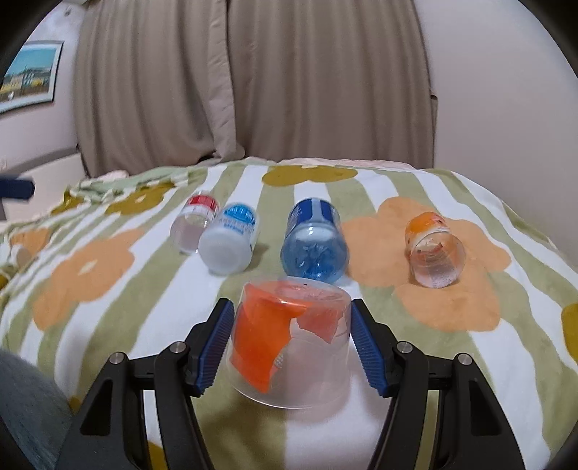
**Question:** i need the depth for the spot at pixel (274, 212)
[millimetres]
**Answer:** The depth is 384 millimetres.

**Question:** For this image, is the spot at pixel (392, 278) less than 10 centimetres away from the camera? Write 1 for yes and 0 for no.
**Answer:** 0

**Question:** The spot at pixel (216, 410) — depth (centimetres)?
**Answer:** Somewhere near 11.1 centimetres.

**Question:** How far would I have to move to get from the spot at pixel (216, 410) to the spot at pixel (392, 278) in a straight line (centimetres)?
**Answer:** 19.8 centimetres or so.

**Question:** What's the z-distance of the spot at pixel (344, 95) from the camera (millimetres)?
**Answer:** Roughly 840 millimetres.

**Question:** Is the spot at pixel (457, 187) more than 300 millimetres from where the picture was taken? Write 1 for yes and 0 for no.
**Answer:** 1

